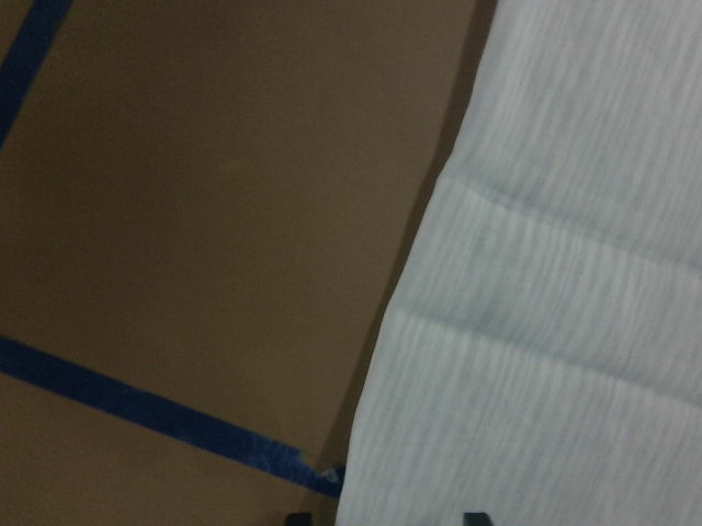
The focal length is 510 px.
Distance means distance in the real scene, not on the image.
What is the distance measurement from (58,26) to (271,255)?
3.76 inches

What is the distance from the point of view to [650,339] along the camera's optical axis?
0.179 metres

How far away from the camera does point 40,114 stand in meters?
0.154

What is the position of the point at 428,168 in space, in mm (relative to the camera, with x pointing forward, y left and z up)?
(168, -25, 32)

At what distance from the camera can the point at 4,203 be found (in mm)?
153

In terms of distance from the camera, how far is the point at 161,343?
158 millimetres

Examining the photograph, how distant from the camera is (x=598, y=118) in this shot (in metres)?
0.178

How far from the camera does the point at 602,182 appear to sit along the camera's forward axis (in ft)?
0.584

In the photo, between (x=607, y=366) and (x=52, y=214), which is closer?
(x=52, y=214)

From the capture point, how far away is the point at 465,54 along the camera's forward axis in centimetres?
17.1

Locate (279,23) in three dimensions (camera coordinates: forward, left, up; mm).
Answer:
(163, 23, 78)

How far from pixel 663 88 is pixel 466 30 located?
0.075m

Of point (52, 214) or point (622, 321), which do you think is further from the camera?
point (622, 321)

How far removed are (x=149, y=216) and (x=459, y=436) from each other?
0.122 m

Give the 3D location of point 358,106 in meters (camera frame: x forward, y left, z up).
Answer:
(0.165, -0.002, 0.052)

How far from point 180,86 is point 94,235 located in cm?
5.3

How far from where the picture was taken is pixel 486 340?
172 mm

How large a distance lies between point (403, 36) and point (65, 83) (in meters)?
0.107

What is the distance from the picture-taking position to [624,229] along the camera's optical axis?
17.9 centimetres

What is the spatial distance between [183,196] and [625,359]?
6.24 inches
